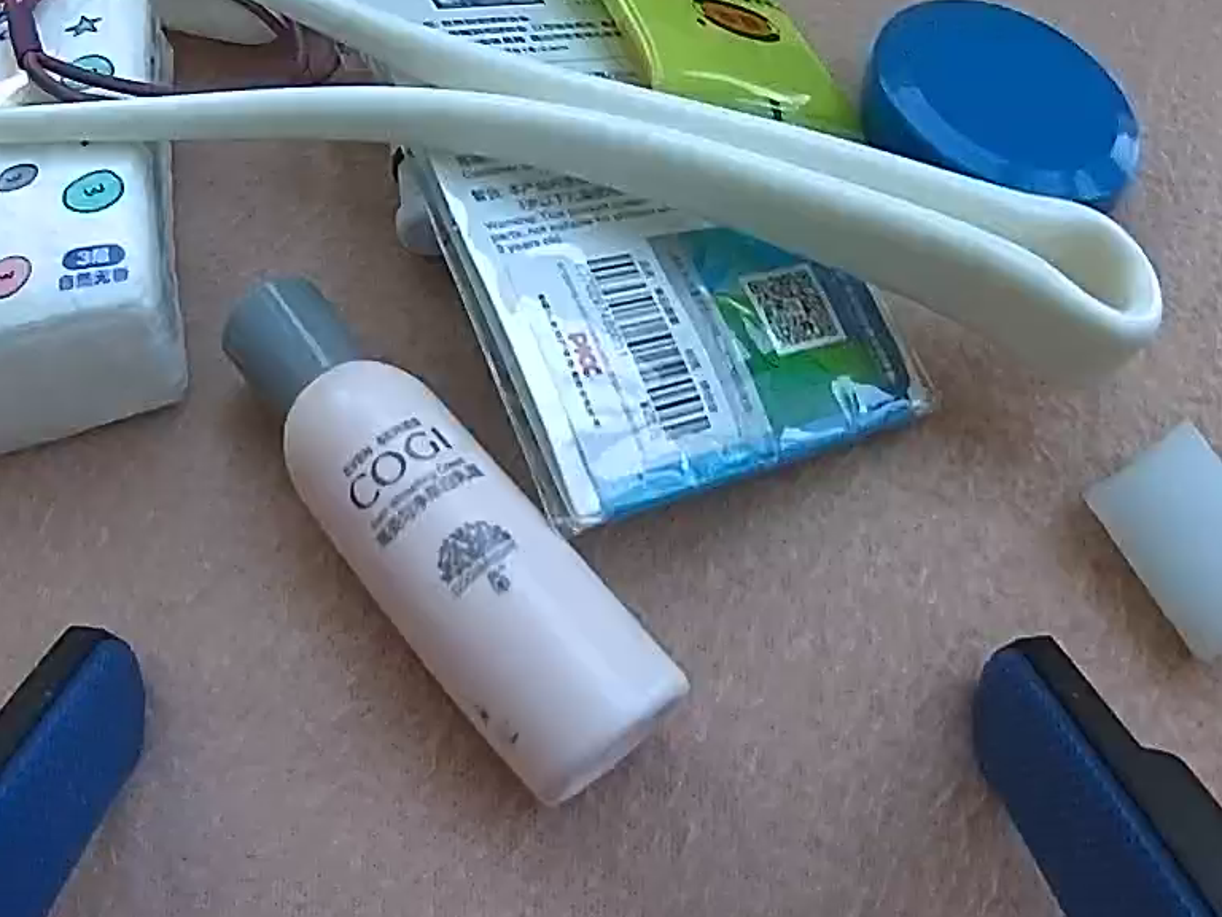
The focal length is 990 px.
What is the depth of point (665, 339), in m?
0.117
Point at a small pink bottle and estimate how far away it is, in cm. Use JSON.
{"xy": [511, 621], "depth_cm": 9.5}
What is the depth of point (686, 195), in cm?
12.0
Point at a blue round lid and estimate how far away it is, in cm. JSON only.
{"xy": [988, 89], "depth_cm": 14.5}
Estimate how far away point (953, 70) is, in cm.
14.8
